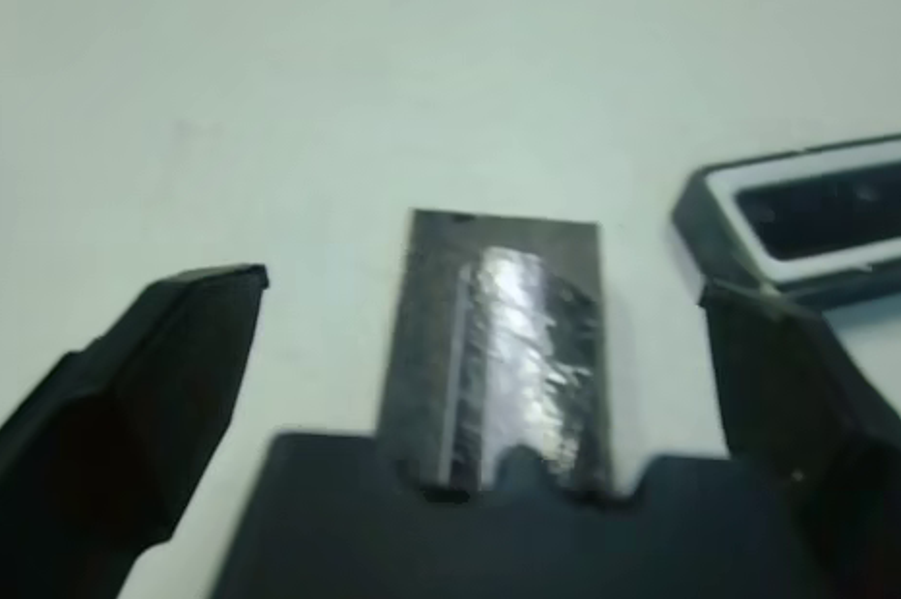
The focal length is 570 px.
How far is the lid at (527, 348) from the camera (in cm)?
13.8
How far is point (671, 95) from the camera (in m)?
0.224
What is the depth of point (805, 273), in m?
0.158
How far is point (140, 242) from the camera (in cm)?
17.8
